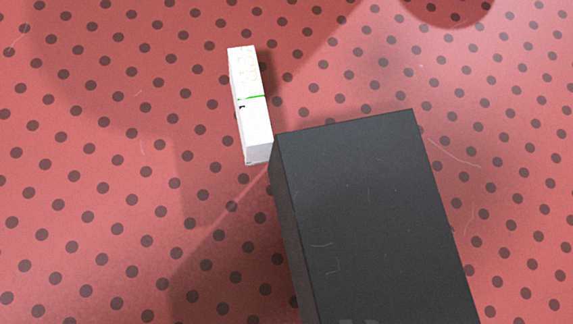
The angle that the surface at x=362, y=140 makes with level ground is 0 deg.
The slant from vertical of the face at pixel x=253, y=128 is 90 deg.
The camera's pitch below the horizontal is 74 deg.
